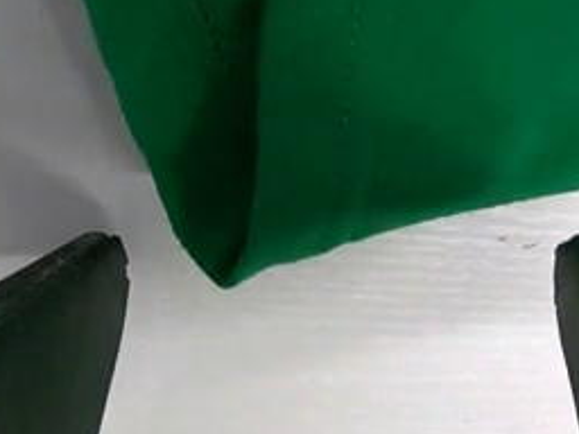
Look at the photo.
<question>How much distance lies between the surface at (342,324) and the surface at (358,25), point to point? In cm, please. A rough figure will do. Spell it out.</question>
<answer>seven centimetres</answer>
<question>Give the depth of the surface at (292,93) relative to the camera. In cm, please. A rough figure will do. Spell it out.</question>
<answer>fourteen centimetres</answer>
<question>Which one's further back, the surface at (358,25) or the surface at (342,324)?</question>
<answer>the surface at (342,324)</answer>
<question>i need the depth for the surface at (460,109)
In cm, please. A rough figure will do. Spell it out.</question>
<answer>fourteen centimetres</answer>
